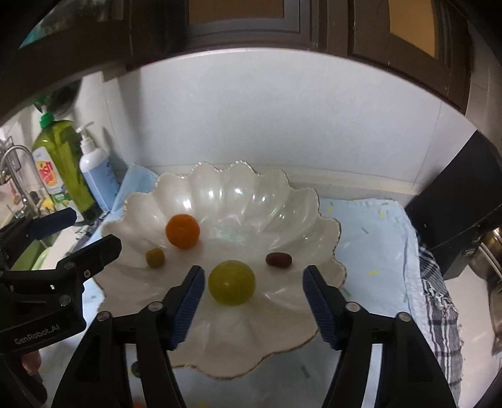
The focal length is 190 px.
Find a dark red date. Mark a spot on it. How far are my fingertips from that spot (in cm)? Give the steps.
Where the fingertips would meet: at (255, 269), depth ~ 12.9 cm
Dark red date: at (278, 260), depth ~ 22.7 cm
Ahead = object depth - fingertip depth = 22.7 - 12.9 = 9.8 cm
Right of the fingertips ~ 2.9 cm
Down from the fingertips ~ 1.6 cm
Distance = sqrt(ahead**2 + right**2 + down**2) = sqrt(9.8**2 + 2.9**2 + 1.6**2) = 10.3 cm
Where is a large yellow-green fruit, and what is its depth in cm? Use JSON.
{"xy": [231, 280], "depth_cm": 17.9}
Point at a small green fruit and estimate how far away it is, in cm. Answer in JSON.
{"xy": [154, 257], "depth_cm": 22.0}
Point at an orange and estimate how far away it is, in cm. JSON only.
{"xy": [183, 231], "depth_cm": 23.7}
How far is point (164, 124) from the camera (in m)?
0.266
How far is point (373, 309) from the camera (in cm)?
18.7
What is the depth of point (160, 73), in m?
0.204
